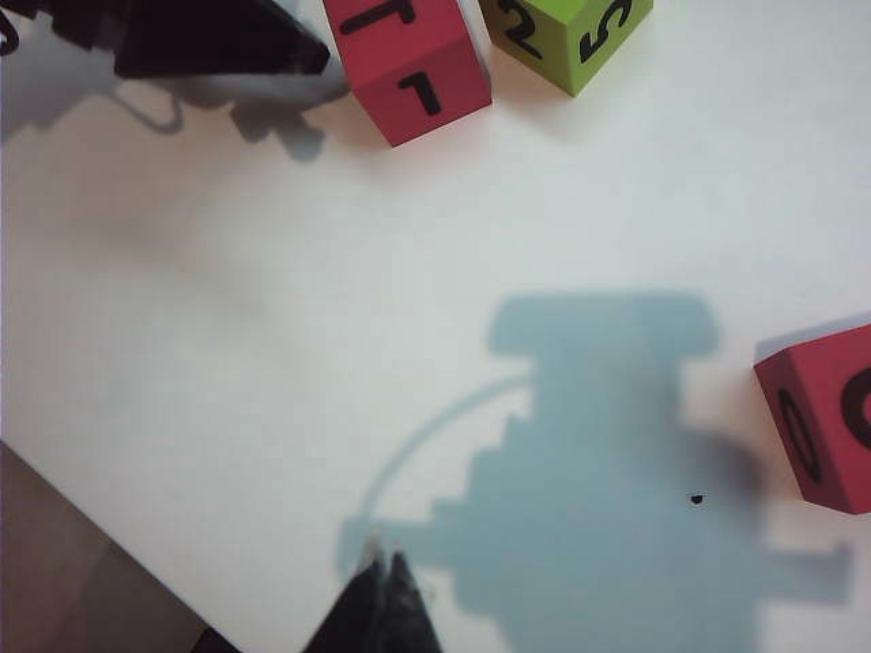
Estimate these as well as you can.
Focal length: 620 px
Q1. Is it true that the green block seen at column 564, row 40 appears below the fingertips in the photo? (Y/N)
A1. N

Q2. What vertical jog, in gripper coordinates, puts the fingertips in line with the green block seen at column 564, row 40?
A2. up by 5.1 cm

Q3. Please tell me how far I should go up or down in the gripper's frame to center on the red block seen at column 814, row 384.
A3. down by 2.7 cm

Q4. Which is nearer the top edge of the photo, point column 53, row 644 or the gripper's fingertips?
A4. the gripper's fingertips

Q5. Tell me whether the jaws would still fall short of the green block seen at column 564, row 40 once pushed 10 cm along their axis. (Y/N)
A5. Y

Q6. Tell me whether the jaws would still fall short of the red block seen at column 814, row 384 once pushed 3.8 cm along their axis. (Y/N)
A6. Y

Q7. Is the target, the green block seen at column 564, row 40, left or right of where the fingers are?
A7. right

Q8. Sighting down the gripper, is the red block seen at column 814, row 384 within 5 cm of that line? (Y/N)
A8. N

